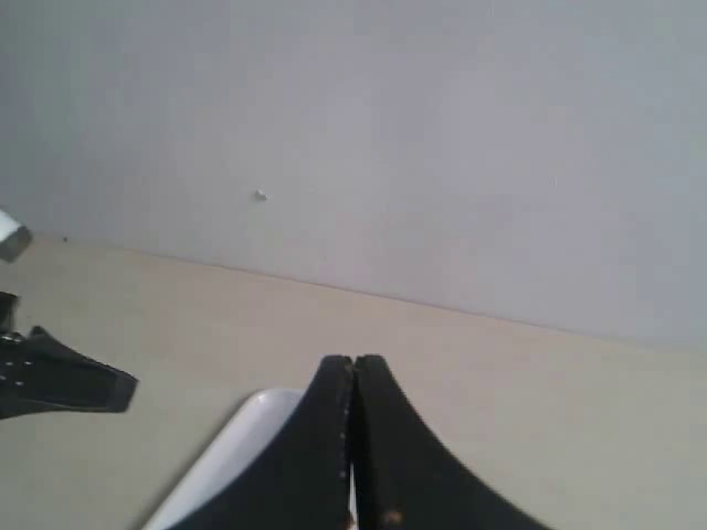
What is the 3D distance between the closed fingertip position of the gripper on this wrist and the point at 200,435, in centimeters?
44.6

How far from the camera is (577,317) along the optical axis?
629 millimetres

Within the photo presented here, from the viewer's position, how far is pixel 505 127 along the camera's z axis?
56.6 cm

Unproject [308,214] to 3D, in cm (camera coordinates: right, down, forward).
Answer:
(-5.7, -3.9, 71.9)

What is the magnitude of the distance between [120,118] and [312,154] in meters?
0.304

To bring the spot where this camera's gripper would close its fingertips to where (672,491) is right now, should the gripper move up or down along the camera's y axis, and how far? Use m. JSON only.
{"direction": "down", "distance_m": 0.168}

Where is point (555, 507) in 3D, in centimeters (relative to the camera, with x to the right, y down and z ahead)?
(16.0, 20.7, 43.3)

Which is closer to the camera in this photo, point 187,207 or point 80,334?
point 80,334

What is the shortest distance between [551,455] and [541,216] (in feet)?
0.800

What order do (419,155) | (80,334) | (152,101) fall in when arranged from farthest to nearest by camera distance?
(152,101) > (80,334) > (419,155)

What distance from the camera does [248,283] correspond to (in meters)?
0.774

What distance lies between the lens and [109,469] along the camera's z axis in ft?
1.588

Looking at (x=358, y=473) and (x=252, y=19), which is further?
(x=252, y=19)

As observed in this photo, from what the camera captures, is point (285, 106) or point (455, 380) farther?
point (285, 106)

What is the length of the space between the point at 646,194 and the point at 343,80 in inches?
13.31

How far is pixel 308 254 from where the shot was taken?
0.749 metres

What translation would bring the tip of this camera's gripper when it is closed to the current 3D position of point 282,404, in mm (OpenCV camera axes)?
(-69, 128, 423)

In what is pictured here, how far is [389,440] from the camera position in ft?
0.271

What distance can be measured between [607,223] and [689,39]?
184 mm

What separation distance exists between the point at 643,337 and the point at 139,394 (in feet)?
1.794

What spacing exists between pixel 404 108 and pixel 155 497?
446mm

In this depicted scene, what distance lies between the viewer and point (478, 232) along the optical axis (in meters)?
0.630

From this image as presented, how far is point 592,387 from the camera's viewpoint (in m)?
0.556

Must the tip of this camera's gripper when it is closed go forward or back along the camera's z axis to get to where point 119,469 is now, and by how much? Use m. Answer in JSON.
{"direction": "forward", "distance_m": 0.363}

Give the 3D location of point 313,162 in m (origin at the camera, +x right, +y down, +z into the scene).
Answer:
(-0.048, -0.102, 0.680)

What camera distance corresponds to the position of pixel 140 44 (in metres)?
0.708

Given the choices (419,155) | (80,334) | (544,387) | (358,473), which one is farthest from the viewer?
(80,334)
